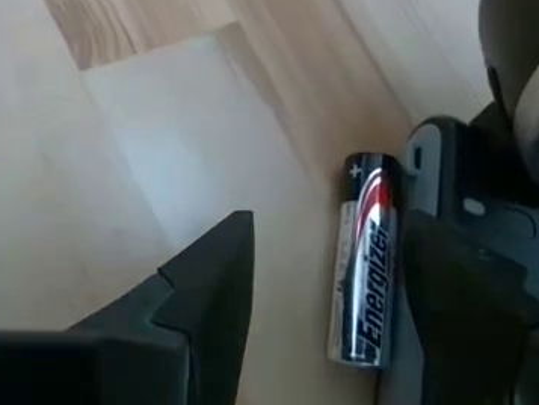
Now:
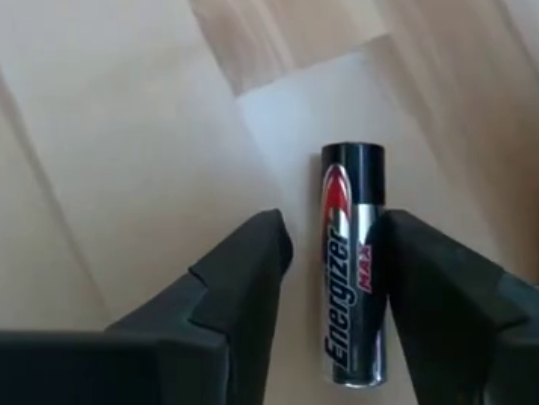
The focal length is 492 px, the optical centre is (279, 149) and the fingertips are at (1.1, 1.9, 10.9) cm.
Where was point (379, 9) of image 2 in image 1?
[228, 1]
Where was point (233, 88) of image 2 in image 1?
[79, 62]
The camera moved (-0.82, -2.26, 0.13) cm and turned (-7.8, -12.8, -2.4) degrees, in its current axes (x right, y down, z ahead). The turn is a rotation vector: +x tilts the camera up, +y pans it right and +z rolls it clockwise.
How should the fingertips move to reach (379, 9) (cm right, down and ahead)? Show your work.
Match in image 1: (228, 1)
Lens distortion: small
Without the rotation = (228, 1) rotated by (7.8, 12.8, 2.4) degrees = (347, -76)
Disparity in y = -76 - 9 = -85 px
Pixels from centre = -76 - 149 = -225 px
Depth = (focal length × move down - pixels from centre × move ahead) / disparity = (492 × (-2.26) - (-225) × 0.13) / (-85) = (-1111.92 - (-29.25)) / (-85) = -1082.67 / (-85) = 12.7 cm
Right of the camera = (x - centre x) × depth / focal length = (379 - 279) × 12.7 / 492 = 2.6 cm
Down from the camera = (y - centre y) × depth / focal length = (9 - 149) × 12.7 / 492 = -3.6 cm
From the fingertips = (right, down, depth) - fingertips = (2.6, -3.6, 12.7) - (1.1, 1.9, 10.9) = (1.5, -5.5, 1.8) cm
If I closed now, would that point be between the fingertips? no
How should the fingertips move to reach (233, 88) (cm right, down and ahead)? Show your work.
Match in image 1: (79, 62)
Lens distortion: small
Without the rotation = (79, 62) rotated by (7.8, 12.8, 2.4) degrees = (199, -8)
Disparity in y = -8 - 88 = -96 px
Pixels from centre = -8 - 149 = -157 px
Depth = (focal length × move down - pixels from centre × move ahead) / disparity = (492 × (-2.26) - (-157) × 0.13) / (-96) = (-1111.92 - (-20.41)) / (-96) = -1091.51 / (-96) = 11.4 cm
Right of the camera = (x - centre x) × depth / focal length = (233 - 279) × 11.4 / 492 = -1.1 cm
Down from the camera = (y - centre y) × depth / focal length = (88 - 149) × 11.4 / 492 = -1.4 cm
From the fingertips = (right, down, depth) - fingertips = (-1.1, -1.4, 11.4) - (1.1, 1.9, 10.9) = (-2.2, -3.3, 0.5) cm
If I closed now, would that point be between the fingertips? no
